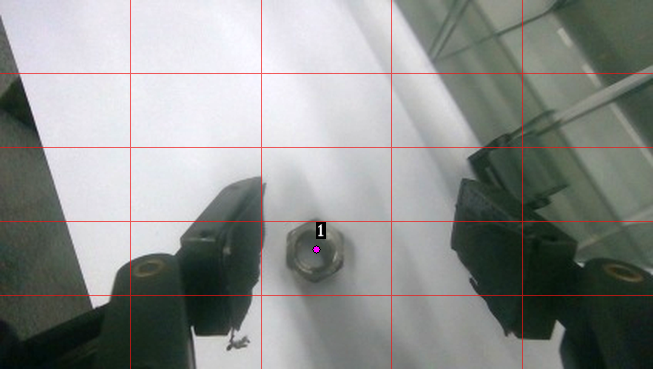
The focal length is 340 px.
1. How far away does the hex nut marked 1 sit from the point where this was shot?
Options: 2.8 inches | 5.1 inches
5.1 inches
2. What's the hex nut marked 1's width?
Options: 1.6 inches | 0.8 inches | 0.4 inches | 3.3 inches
0.8 inches
